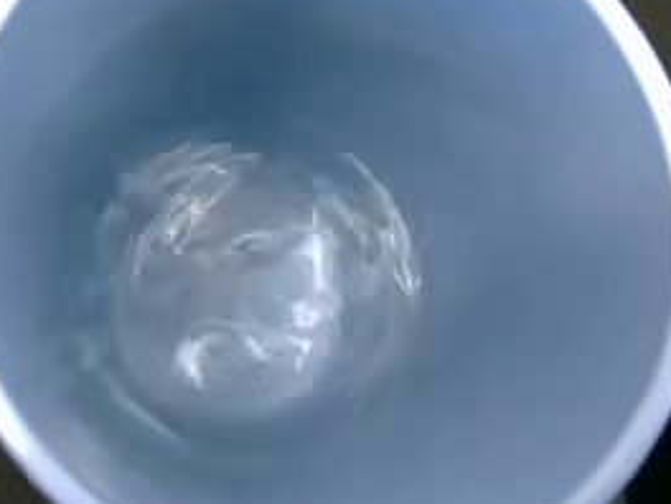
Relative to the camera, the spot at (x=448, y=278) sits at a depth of 0.12m.
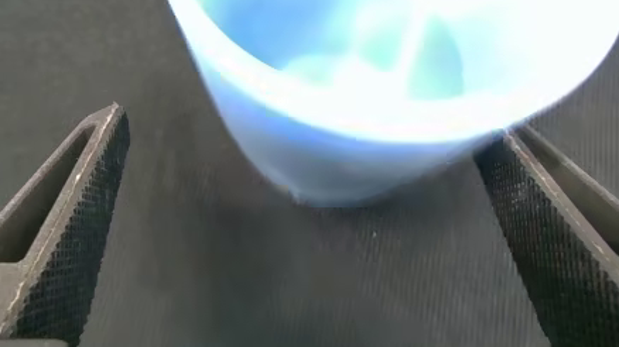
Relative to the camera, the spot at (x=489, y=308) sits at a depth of 0.15m.
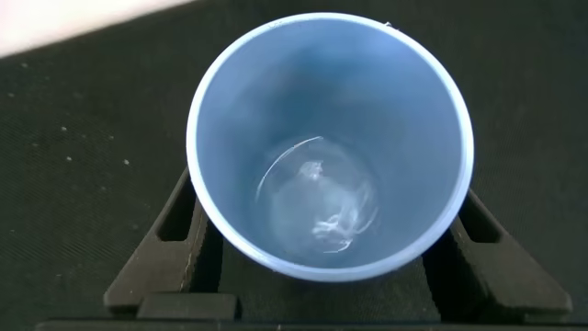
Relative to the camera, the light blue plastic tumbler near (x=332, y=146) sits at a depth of 0.13m.
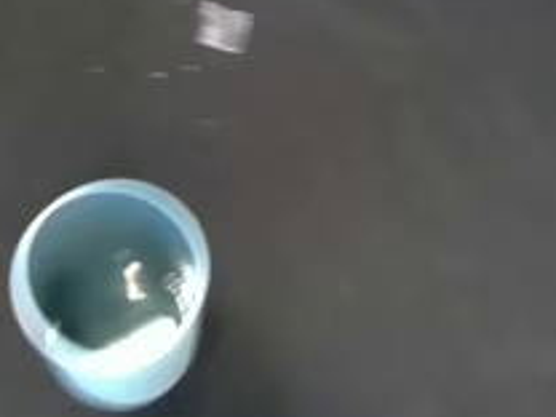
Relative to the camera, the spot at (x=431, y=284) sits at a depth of 0.43m.
